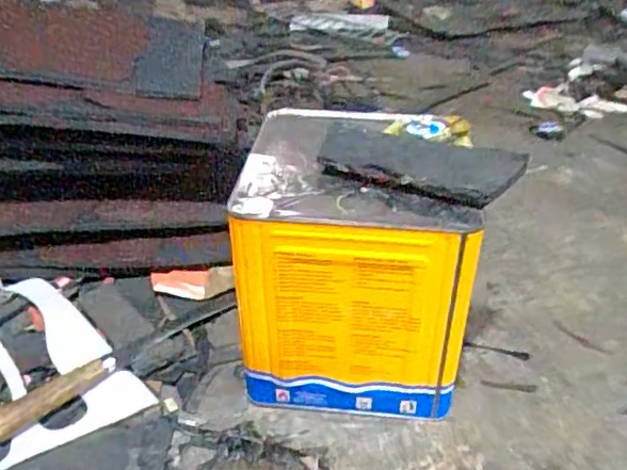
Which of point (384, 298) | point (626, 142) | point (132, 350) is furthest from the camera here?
point (626, 142)

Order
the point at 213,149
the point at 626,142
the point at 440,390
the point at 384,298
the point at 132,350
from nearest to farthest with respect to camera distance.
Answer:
the point at 384,298 → the point at 440,390 → the point at 132,350 → the point at 213,149 → the point at 626,142

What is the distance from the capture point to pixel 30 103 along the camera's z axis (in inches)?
30.00

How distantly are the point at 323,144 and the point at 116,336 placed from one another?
36.8 cm

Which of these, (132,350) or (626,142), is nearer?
(132,350)

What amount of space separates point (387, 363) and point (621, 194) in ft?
2.035

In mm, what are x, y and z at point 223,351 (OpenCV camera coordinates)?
(-113, 146, 770)

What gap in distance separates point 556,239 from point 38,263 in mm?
748

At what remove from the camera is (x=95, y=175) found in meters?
0.839

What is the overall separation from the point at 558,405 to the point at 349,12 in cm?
143.7

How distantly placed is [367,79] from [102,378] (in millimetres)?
1025

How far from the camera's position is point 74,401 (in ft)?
2.257

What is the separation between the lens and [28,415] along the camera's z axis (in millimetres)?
667

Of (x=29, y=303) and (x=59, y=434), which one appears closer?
(x=59, y=434)

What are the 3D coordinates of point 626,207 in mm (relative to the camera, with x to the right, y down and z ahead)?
(512, -45, 992)

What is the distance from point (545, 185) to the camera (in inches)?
40.24

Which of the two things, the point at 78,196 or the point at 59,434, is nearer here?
the point at 59,434

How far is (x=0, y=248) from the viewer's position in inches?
33.36

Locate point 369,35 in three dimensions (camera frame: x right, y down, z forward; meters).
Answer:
(0.153, -0.543, 1.675)

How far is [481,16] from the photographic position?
1.727 metres

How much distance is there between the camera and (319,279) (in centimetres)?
57.2

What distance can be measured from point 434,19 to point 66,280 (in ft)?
4.565

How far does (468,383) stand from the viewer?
2.369ft
